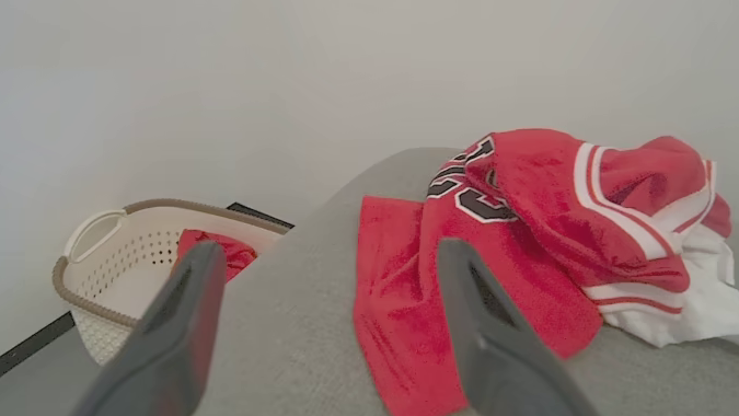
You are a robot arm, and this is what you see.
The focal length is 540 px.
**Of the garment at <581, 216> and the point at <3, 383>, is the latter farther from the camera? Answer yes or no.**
yes

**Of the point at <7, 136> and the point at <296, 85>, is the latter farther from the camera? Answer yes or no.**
yes

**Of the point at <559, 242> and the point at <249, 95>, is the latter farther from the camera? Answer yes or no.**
yes

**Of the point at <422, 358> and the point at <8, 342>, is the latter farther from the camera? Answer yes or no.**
yes

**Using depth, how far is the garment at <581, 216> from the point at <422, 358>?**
12.6 centimeters

